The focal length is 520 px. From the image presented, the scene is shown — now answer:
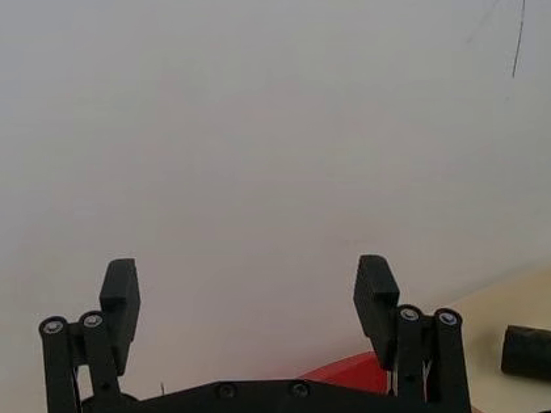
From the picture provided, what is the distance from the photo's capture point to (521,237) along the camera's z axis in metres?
0.68

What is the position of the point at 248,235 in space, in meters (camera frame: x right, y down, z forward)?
(-0.025, 0.027, 0.477)

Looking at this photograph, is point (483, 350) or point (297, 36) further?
point (483, 350)

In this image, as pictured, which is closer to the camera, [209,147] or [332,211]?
[209,147]

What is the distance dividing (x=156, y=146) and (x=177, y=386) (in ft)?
0.73

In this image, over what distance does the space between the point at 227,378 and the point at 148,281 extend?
0.439ft

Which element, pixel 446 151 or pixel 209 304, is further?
pixel 446 151

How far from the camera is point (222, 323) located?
19.00 inches

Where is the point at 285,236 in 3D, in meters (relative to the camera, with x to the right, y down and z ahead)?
(0.009, 0.029, 0.497)

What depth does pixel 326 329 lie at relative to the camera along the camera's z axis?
0.55 meters

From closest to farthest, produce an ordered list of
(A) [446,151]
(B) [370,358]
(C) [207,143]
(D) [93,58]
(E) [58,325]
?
(E) [58,325], (D) [93,58], (C) [207,143], (B) [370,358], (A) [446,151]

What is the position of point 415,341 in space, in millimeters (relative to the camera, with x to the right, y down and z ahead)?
(38, 37, 144)

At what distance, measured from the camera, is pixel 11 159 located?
1.195 feet

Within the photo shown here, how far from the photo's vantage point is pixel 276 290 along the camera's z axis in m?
0.51

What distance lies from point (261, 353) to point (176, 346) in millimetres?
93

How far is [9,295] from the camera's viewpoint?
1.257 feet

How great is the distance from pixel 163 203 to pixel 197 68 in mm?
114

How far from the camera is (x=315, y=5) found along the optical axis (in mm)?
460

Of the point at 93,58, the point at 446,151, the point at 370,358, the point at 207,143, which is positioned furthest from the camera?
the point at 446,151

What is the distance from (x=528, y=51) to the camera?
0.60 m

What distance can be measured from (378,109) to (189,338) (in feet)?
0.94

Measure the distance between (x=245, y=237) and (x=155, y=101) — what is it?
0.484 feet

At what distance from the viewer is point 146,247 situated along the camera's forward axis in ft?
1.41
